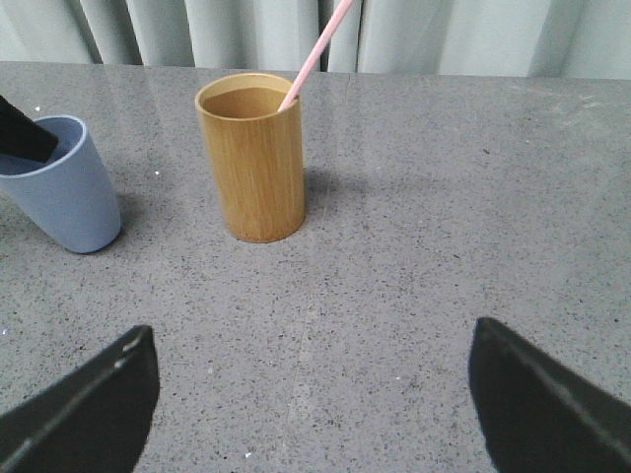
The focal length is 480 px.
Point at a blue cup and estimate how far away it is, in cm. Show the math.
Pixel: (64, 192)
Edge pixels: (33, 220), (98, 156)
Size in pixels = sqrt((98 - 33)^2 + (220 - 156)^2) = 91 px
Physical size: about 7.5 cm
Distance from the camera = focal length * physical size / size in pixels = 480 * 7.5 / 91 = 39.6 cm
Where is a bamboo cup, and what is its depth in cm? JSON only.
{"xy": [252, 140], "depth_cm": 36.3}
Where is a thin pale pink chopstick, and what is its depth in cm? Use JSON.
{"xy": [336, 20], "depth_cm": 33.3}
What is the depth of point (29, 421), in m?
0.074
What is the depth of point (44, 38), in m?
0.720
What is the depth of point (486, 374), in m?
0.105
